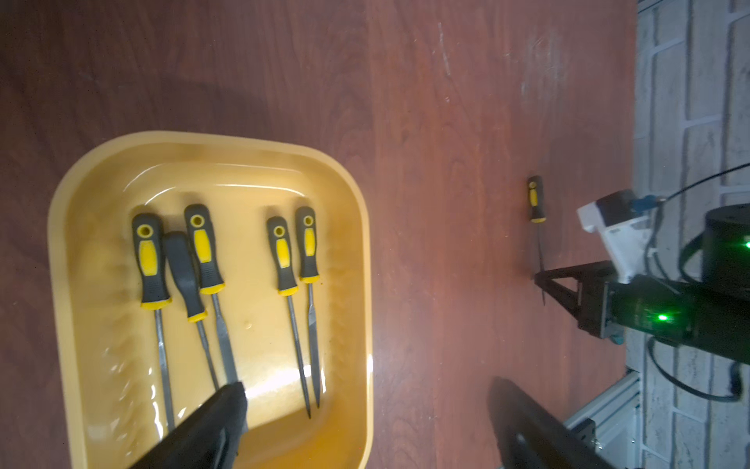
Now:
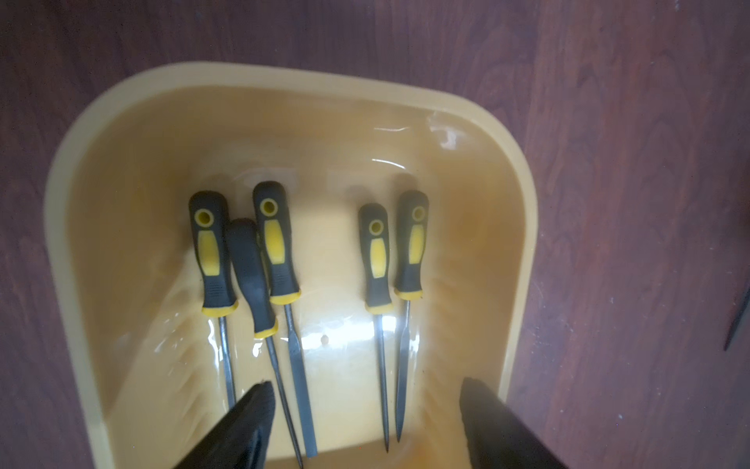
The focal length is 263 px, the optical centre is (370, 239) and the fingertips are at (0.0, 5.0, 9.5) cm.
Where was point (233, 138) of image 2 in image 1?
[168, 174]
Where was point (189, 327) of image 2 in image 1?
[127, 322]
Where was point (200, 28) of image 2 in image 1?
[140, 105]
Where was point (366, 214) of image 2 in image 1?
[271, 223]
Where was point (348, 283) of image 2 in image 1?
[262, 275]
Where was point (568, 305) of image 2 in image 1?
[427, 281]
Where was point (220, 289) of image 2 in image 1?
[157, 287]
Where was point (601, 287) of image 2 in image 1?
[445, 267]
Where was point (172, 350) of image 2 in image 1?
[110, 344]
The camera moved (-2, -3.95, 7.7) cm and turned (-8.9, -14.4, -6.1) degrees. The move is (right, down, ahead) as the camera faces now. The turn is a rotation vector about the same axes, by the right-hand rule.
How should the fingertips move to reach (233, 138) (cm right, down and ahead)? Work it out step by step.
In image 1: (168, 174)
Lens distortion: small
Without the rotation = (168, 174) rotated by (8.9, 14.4, 6.1) degrees = (259, 125)
Shift in x = 259 - 233 = 26 px
Pixels from centre = 259 - 370 = -111 px
Depth = (focal length * move right - pixels from centre * move ahead) / shift = (263 * (-2) - (-111) * 7.7) / 26 = (-526 - (-854.7)) / 26 = 328.7 / 26 = 12.6 cm
Right of the camera: about -6.5 cm
Down from the camera: about -4.6 cm
Offset = (right, down, depth) - fingertips = (-6.5, -4.6, 12.6) - (0.0, 5.0, 9.5) = (-6.5, -9.6, 3.1) cm
Between the fingers? no
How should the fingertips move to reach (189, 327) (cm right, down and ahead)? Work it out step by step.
In image 1: (127, 322)
Lens distortion: small
Without the rotation = (127, 322) rotated by (8.9, 14.4, 6.1) degrees = (229, 251)
Shift in y = 251 - 327 = -76 px
Pixels from centre = 251 - 239 = 12 px
Depth = (focal length * move down - pixels from centre * move ahead) / shift = (263 * (-3.95) - 12 * 7.7) / (-76) = (-1038.85 - 92.4) / (-76) = -1131.25 / (-76) = 14.9 cm
Right of the camera: about -10.3 cm
Down from the camera: about 4.7 cm
Offset = (right, down, depth) - fingertips = (-10.3, 4.7, 14.9) - (0.0, 5.0, 9.5) = (-10.3, -0.3, 5.4) cm
Between the fingers? no
